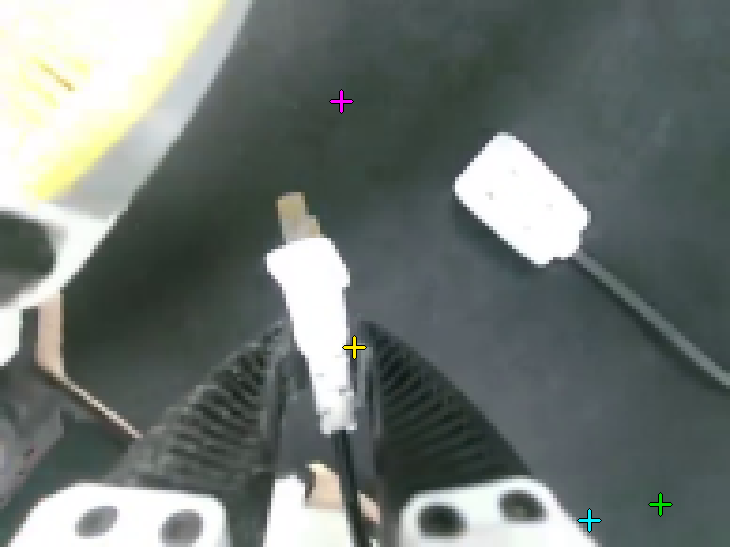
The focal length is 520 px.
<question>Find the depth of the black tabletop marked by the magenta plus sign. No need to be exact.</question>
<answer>Around 21 centimeters.</answer>
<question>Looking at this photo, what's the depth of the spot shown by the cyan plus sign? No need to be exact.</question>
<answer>Around 27 centimeters.</answer>
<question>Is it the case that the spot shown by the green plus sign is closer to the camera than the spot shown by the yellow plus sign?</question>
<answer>No.</answer>
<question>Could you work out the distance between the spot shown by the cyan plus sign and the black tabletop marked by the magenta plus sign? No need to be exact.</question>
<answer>Around 24 centimeters.</answer>
